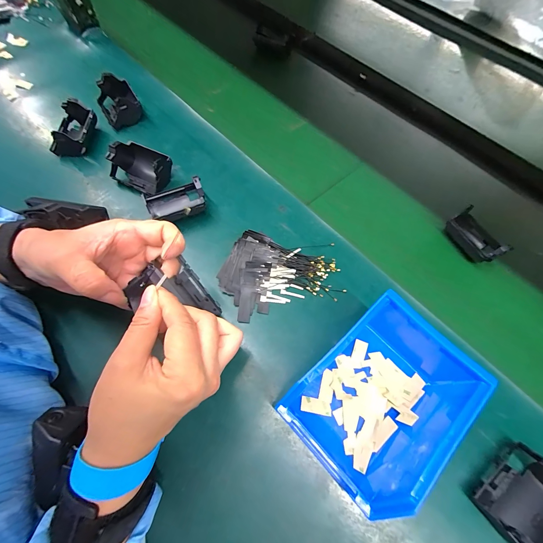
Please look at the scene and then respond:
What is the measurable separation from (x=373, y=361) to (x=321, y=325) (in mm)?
63

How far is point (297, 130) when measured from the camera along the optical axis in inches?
17.79

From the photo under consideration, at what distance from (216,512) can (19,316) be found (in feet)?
0.786

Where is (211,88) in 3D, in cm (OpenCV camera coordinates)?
(-10.5, -32.1, 47.7)

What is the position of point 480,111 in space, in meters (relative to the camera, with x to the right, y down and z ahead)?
(0.382, -0.292, 0.494)

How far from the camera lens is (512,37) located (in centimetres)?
64.8

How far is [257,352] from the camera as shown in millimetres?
290

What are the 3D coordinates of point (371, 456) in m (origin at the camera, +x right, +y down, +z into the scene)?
(0.090, 0.167, 0.245)

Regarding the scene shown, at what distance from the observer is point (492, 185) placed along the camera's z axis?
41.9 cm

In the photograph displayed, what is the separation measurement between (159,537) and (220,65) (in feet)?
2.184

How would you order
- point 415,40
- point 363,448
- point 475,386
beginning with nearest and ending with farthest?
point 475,386 < point 363,448 < point 415,40

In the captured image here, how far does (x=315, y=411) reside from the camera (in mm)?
256

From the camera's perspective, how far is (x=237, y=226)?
350 millimetres

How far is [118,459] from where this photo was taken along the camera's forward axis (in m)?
0.164

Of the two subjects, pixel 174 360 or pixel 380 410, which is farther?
pixel 380 410

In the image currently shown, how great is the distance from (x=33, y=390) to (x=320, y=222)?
1.092ft

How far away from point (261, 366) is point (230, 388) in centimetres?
3.8

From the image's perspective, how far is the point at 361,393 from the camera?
266 millimetres

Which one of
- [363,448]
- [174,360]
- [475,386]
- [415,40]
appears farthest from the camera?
[415,40]

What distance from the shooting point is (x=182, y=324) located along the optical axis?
0.580 feet

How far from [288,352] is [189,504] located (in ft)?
0.507

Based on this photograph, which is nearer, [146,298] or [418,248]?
[146,298]

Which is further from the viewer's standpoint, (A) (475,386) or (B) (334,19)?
(B) (334,19)
